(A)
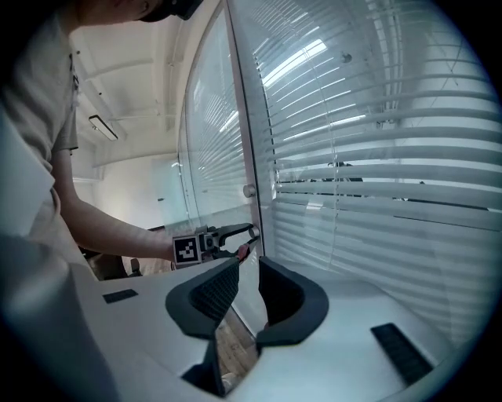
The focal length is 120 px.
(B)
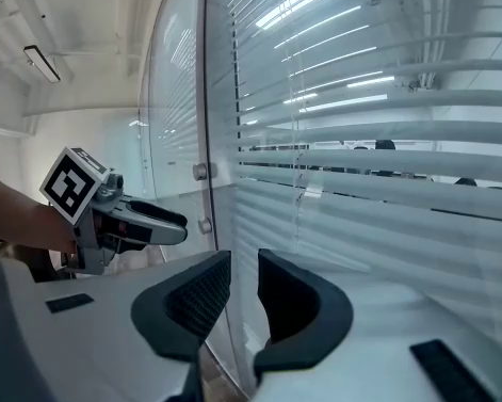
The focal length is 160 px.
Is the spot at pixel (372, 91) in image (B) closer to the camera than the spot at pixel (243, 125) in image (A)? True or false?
True.
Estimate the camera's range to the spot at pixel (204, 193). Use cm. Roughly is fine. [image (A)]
86 centimeters.
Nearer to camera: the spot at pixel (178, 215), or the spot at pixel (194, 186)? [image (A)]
The spot at pixel (194, 186).
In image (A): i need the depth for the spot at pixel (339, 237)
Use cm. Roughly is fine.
17 centimeters.
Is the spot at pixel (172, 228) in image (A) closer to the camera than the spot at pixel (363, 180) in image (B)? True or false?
False.
